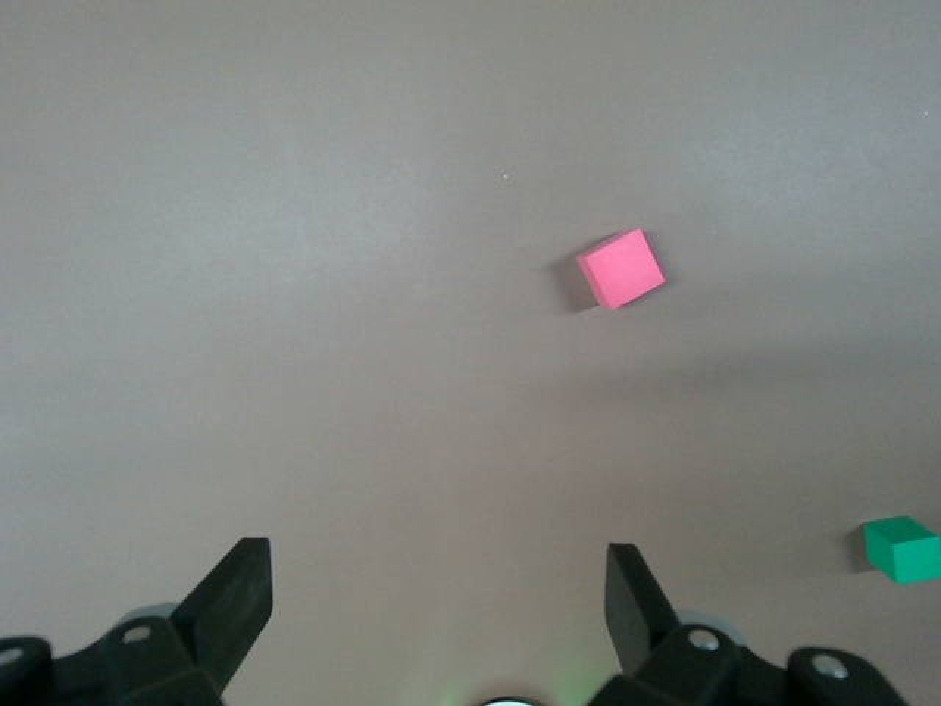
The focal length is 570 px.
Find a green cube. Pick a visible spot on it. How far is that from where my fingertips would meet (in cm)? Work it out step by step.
Where the fingertips would meet: at (439, 574), depth: about 16.4 cm
Green cube: at (903, 550), depth: about 61.7 cm
Ahead = object depth - fingertip depth = 61.7 - 16.4 = 45.3 cm
Right of the fingertips: about 47.8 cm
Down from the fingertips: about 14.7 cm
Straight-line distance = sqrt(ahead^2 + right^2 + down^2) = sqrt(45.3^2 + 47.8^2 + 14.7^2) = 67.5 cm
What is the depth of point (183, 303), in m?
0.638
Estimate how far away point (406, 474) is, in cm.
66.8
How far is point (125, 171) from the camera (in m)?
0.613
